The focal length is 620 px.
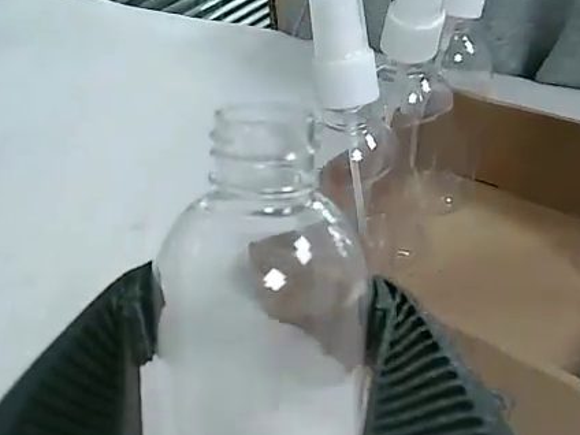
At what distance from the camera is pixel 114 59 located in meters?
0.59

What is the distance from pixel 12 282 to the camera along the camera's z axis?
13.21 inches

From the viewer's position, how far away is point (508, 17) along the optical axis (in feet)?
1.40

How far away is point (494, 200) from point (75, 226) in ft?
0.81

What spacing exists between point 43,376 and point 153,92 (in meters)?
0.45

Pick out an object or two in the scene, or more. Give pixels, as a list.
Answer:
- open bottle (257,214)

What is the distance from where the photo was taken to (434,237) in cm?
33.8

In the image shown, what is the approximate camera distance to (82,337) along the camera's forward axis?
0.359ft

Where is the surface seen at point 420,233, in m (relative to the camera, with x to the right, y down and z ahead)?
(0.071, 0.009, 0.340)

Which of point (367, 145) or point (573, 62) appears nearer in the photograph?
point (367, 145)

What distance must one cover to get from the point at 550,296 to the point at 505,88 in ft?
0.68

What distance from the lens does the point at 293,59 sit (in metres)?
0.56

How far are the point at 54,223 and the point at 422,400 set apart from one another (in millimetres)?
327

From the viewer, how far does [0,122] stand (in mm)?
494

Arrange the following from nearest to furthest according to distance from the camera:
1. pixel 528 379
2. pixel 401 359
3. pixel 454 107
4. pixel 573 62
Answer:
pixel 401 359 < pixel 528 379 < pixel 454 107 < pixel 573 62

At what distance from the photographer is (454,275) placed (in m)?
0.32

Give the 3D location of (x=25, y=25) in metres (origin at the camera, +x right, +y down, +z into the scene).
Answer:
(-0.294, -0.214, 0.678)

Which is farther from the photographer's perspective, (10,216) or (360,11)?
(10,216)
